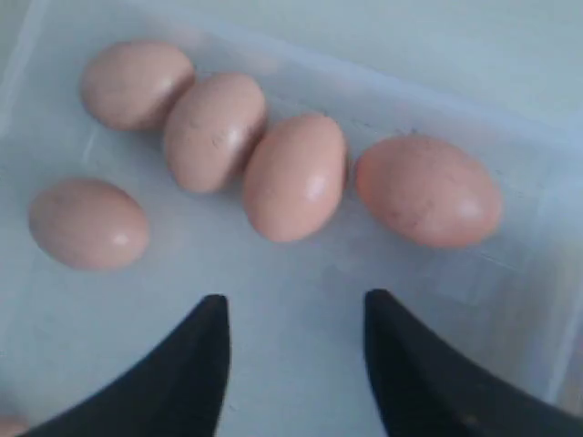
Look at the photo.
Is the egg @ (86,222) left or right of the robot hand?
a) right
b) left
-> b
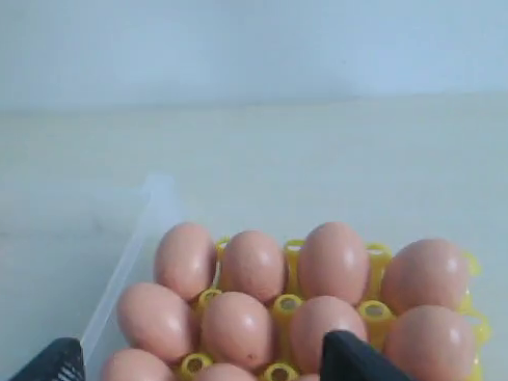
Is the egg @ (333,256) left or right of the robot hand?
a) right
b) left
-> a
